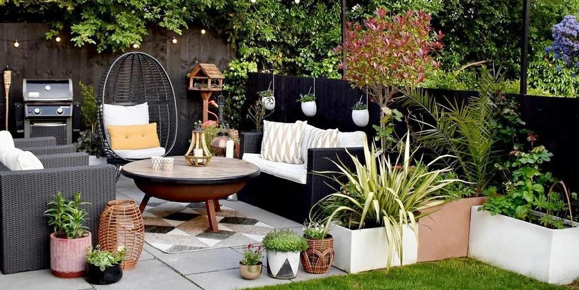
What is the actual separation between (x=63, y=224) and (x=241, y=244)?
1.49m

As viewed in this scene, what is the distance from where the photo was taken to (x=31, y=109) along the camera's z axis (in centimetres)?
832

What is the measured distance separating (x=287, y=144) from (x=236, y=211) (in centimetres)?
88

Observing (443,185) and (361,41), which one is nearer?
(443,185)

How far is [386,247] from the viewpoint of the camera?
16.3 feet

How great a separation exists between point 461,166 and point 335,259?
4.62ft

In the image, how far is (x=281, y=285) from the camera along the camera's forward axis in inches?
178

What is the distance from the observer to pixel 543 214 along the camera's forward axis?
4.88 m

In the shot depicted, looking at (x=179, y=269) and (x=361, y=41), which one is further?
(x=361, y=41)

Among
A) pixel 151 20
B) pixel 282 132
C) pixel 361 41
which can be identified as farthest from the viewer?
pixel 151 20

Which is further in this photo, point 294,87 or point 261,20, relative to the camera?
point 261,20

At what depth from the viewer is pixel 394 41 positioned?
5918 millimetres

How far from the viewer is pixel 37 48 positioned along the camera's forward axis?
28.7 ft

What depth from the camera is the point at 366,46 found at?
6.02 m

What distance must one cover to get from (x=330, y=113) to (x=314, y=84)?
47 cm

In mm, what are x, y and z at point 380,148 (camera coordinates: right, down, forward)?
(854, 29, 6625)

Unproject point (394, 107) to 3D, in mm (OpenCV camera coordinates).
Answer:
(967, -342, 6531)

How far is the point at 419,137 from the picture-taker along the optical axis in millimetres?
5934

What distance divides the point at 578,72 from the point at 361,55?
1769mm

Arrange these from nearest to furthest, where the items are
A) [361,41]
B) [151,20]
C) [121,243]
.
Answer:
[121,243], [361,41], [151,20]

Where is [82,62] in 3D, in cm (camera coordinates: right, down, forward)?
(-264, -106, 906)

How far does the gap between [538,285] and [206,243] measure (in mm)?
2485

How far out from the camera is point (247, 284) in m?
4.55
